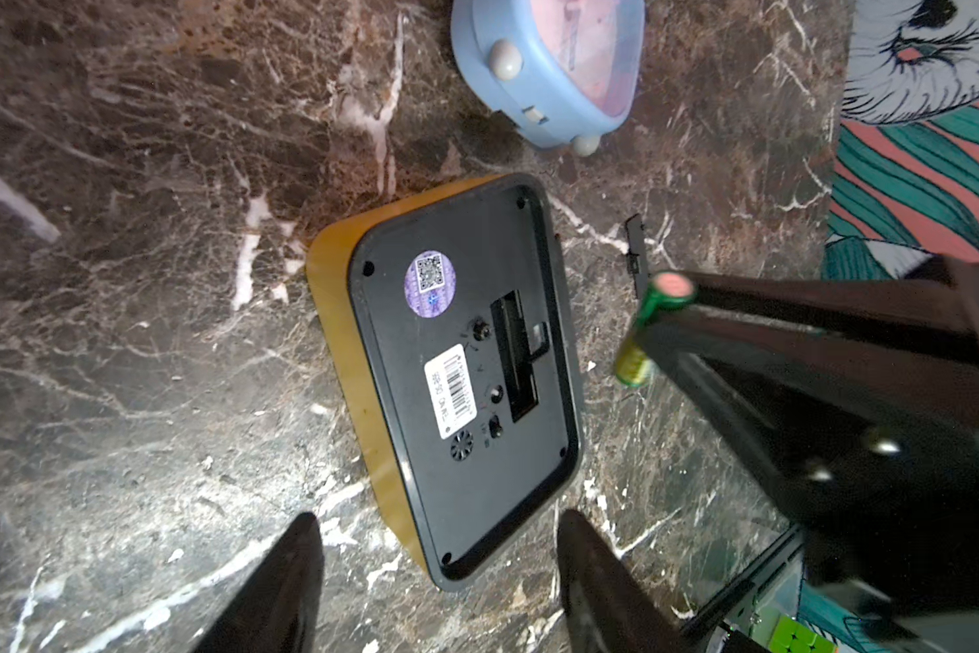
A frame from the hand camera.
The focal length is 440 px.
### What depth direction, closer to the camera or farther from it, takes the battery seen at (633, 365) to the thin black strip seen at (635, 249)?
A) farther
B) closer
A

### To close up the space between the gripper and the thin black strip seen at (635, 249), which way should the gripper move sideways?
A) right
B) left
A

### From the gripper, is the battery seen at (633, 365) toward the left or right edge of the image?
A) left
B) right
B

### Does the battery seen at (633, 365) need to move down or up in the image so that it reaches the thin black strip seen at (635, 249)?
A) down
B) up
B

